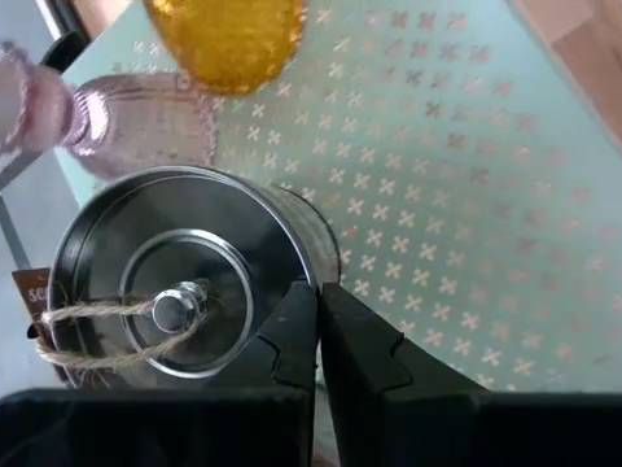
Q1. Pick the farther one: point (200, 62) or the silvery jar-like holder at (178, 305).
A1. It's point (200, 62).

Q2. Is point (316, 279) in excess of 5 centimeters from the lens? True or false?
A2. true

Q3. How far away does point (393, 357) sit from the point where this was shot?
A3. Depth: 6.8 centimeters.

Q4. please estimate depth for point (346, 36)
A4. Roughly 18.4 centimeters.

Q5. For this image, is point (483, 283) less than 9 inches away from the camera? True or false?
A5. true

